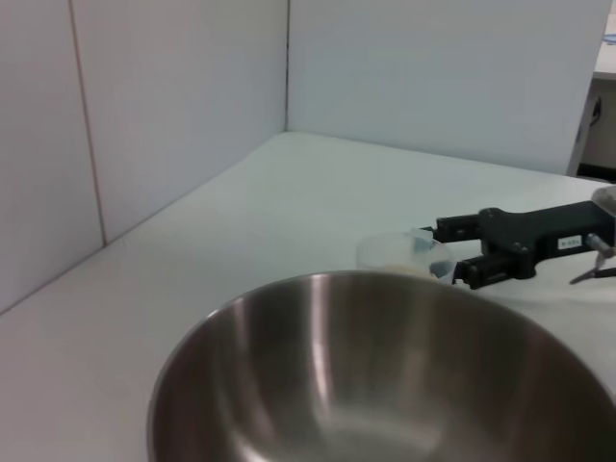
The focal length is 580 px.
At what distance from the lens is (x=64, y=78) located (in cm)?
47.8

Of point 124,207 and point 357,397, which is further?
point 124,207

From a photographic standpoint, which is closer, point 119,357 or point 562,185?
point 119,357

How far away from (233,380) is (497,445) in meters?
0.159

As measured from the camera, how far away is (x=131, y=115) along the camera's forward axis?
0.562 metres

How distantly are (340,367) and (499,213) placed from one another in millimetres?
220

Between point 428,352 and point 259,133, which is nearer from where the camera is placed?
point 428,352

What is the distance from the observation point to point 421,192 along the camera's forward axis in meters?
0.705

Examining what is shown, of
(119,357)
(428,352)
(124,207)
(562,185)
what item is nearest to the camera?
(428,352)

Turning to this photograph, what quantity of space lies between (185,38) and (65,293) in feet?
0.946

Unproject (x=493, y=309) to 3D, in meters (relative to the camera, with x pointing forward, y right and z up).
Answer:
(0.354, 0.115, -0.046)

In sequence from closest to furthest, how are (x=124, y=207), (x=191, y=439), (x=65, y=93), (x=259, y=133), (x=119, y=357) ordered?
(x=191, y=439) → (x=119, y=357) → (x=65, y=93) → (x=124, y=207) → (x=259, y=133)

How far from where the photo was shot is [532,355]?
334 millimetres

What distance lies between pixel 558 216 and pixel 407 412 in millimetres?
218

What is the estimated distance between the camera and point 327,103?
851 millimetres

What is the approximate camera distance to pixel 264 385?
360mm

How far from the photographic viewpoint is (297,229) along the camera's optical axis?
2.015 ft

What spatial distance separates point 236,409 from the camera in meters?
0.341

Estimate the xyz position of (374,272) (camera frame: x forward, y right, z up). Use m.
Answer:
(0.379, 0.048, -0.026)

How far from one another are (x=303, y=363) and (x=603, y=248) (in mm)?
262

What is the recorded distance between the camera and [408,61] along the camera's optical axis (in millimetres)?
782

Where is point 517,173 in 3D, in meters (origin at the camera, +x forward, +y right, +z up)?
(0.760, 0.278, 0.077)

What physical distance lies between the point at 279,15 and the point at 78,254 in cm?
44.0
